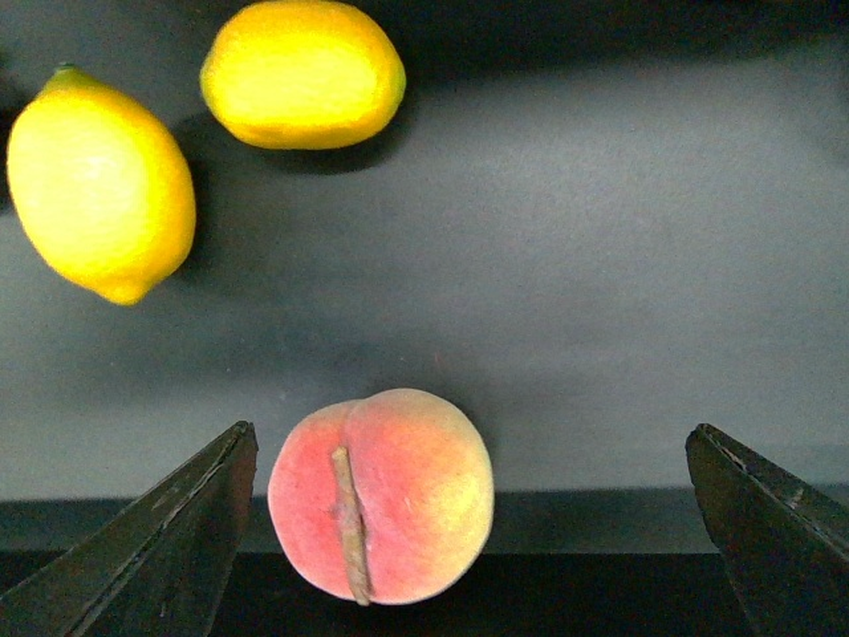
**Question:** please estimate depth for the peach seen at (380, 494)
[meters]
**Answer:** ~0.171m

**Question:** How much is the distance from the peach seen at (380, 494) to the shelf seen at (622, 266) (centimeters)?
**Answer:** ~13.7cm

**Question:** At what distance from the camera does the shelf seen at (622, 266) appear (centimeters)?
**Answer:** ~22.4cm

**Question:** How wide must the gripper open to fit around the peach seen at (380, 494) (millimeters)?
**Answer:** ~79mm

